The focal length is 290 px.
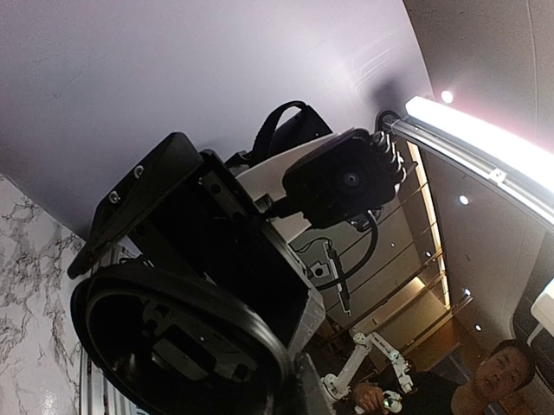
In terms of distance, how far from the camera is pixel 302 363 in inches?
3.26

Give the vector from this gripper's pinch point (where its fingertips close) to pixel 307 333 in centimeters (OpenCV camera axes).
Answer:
(1.3, 1.1, 5.4)

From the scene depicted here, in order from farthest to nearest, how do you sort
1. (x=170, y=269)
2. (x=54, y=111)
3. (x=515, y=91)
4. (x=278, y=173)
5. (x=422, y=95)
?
1. (x=515, y=91)
2. (x=422, y=95)
3. (x=54, y=111)
4. (x=278, y=173)
5. (x=170, y=269)

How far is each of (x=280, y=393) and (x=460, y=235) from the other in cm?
382.6

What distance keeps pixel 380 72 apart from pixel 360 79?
0.216ft

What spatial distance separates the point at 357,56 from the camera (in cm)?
61.5

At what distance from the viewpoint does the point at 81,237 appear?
550mm

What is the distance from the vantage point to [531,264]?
6.802ft

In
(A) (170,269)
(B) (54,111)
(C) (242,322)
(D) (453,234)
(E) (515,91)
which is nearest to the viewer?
(C) (242,322)

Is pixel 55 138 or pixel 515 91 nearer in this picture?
pixel 55 138

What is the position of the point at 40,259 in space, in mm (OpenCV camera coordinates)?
(-416, 80, 379)

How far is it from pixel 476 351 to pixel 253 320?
5.252 metres

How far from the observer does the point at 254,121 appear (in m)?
0.618

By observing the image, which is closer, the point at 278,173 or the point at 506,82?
the point at 278,173

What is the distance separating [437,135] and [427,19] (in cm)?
168.3

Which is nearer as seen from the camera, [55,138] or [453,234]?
[55,138]

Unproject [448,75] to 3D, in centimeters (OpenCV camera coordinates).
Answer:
(122.1, -101.1, 174.7)

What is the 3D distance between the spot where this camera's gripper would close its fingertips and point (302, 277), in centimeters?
7.8

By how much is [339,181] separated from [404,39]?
0.724 m

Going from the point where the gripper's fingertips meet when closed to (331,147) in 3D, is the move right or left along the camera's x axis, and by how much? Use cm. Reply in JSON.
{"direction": "right", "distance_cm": 2.1}

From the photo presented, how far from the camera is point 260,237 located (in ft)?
0.523

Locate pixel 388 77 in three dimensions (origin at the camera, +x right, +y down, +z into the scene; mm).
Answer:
(277, -356, 675)

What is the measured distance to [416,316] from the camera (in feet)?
15.085

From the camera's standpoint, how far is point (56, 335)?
12.61 inches

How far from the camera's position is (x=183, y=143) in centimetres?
13.1

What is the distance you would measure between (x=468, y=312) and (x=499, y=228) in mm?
2091

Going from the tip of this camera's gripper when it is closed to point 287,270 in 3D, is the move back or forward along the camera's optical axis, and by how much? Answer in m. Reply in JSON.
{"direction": "forward", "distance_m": 0.072}
